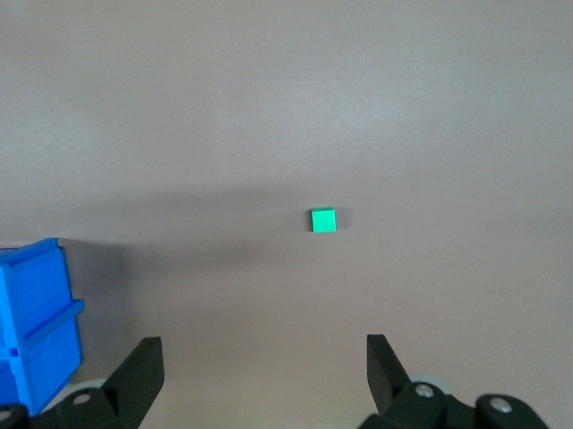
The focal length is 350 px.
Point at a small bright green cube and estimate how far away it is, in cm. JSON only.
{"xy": [323, 214], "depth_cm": 54.9}
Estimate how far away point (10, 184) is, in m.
0.581
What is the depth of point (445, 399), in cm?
10.0
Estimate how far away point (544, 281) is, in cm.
59.9
